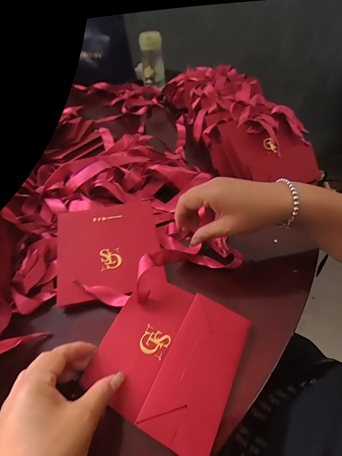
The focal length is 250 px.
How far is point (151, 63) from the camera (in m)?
0.729
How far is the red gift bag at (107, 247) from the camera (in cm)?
35.3
